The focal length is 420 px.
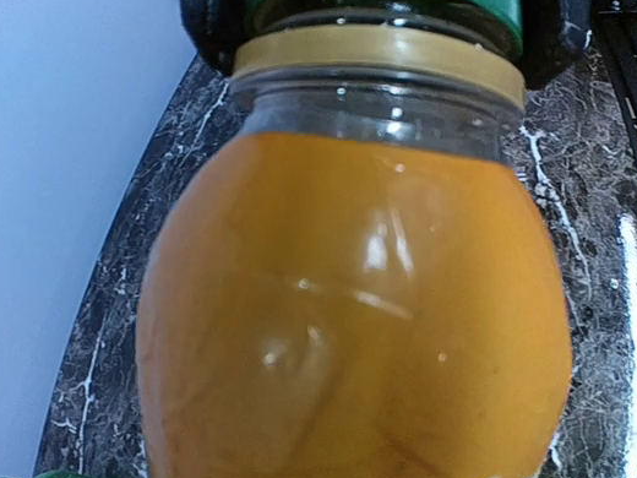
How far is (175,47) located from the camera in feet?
2.611

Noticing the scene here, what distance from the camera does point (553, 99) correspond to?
375mm

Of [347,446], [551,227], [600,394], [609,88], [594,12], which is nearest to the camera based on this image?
[347,446]

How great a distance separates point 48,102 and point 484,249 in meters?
0.706

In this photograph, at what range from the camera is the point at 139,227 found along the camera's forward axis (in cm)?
58.3

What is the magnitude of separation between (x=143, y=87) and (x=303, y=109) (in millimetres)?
792

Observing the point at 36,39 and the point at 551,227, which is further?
the point at 36,39

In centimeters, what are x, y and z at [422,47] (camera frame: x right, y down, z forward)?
(1.4, -2.7, 5.3)

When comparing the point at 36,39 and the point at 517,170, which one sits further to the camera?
the point at 36,39

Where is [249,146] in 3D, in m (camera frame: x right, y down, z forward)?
(-0.010, -0.013, 0.059)

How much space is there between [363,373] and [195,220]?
0.100 feet

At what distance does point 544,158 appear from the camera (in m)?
0.351

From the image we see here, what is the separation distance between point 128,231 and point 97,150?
170 millimetres

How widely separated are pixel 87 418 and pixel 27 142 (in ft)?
1.347

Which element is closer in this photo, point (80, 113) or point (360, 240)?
point (360, 240)

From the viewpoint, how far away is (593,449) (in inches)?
8.88

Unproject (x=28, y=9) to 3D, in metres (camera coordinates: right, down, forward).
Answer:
(-0.465, -0.378, 0.498)

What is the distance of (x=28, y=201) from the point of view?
0.525m

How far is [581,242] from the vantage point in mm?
301

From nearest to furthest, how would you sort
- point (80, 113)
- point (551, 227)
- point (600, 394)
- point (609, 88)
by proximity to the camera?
point (600, 394) → point (551, 227) → point (609, 88) → point (80, 113)

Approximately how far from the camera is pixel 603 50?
0.371 m

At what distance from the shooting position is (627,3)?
37.1 cm

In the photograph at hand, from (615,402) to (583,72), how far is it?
1.102ft
